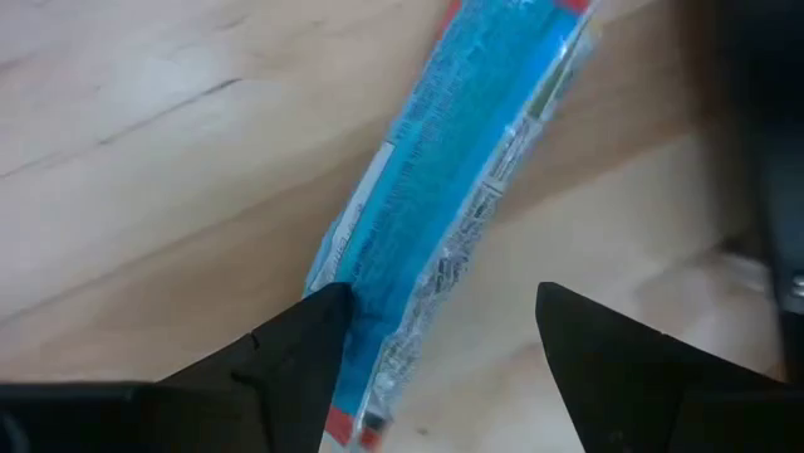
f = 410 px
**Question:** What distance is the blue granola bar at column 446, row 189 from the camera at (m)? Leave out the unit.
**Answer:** 0.100

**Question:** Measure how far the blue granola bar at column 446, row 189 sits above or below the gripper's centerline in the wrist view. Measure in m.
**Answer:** 0.030 up

